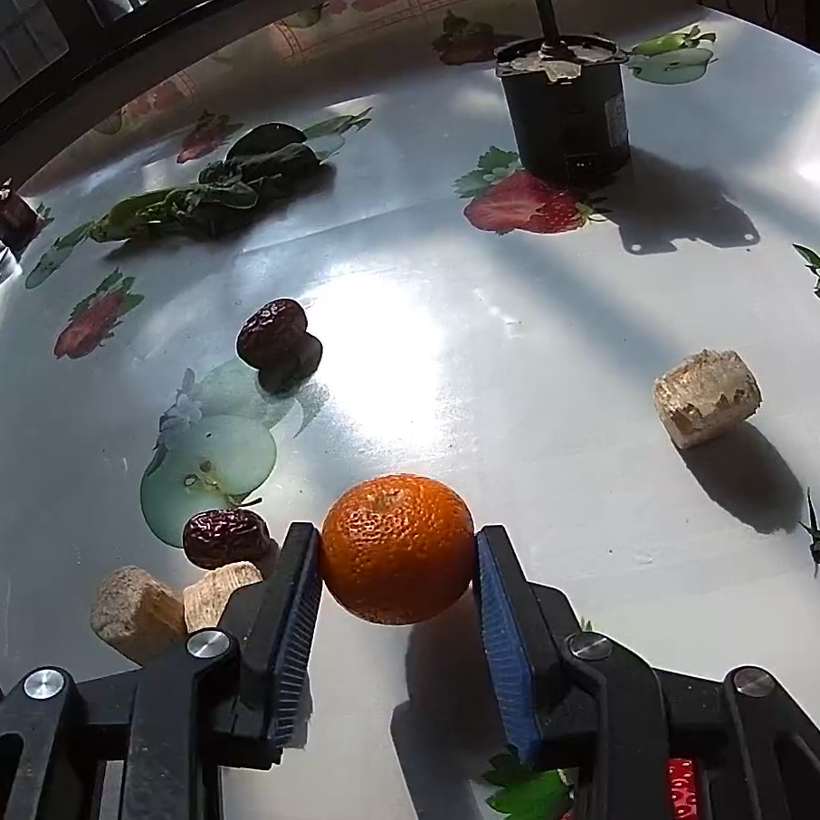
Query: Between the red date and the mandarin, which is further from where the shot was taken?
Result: the red date
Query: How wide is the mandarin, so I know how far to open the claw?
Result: 3.2 cm
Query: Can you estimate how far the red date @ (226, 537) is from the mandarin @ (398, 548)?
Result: 7.0 cm
